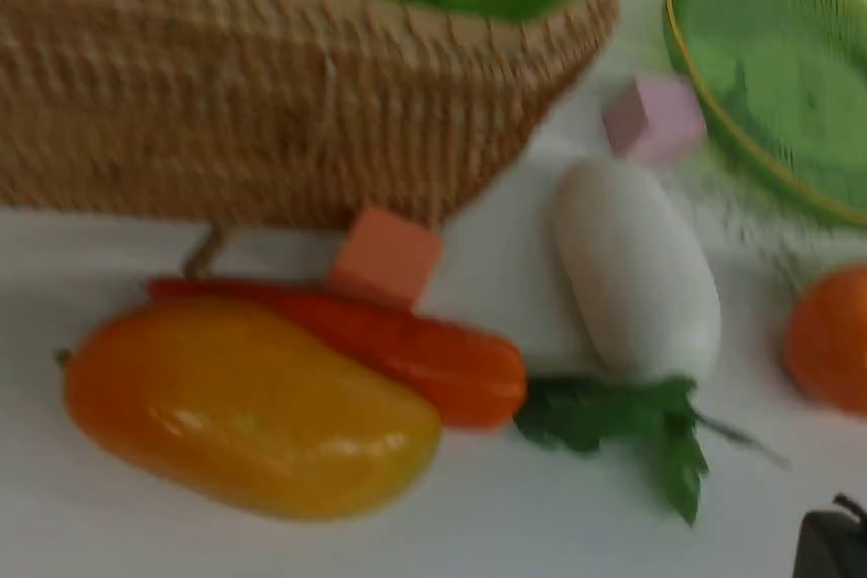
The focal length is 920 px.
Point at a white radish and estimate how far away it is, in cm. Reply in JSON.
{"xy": [638, 270], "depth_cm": 40.0}
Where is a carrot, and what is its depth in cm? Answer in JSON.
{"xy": [447, 360], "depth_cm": 34.0}
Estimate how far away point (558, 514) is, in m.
0.382
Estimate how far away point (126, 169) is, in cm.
31.7
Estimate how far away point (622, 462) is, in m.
0.408
